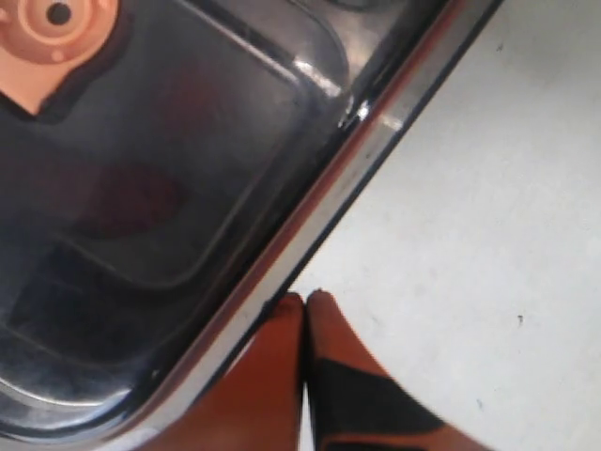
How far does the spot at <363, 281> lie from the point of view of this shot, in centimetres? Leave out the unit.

18.7

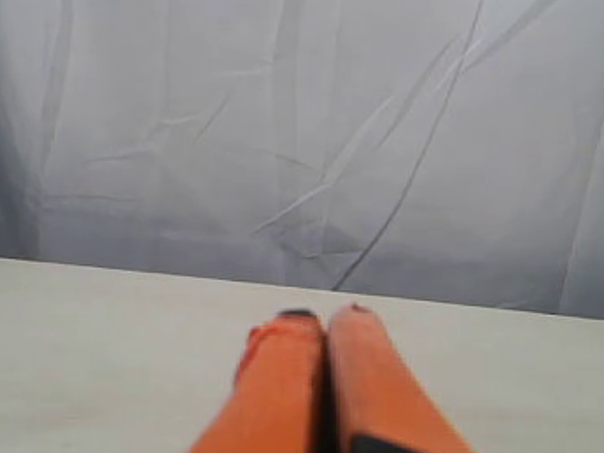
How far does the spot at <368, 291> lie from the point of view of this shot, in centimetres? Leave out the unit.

83.2

